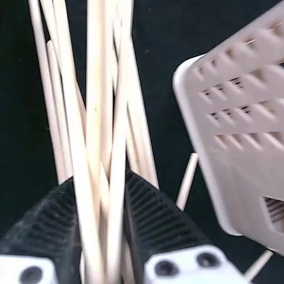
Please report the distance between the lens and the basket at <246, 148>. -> Roughly 15.8 centimeters from the viewpoint.
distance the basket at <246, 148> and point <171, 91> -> About 7.1 centimeters.
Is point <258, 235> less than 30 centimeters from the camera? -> Yes.
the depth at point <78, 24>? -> 18.3 centimeters or so.
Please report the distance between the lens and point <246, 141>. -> 15.6 centimeters from the camera.
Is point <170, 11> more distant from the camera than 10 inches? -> No.
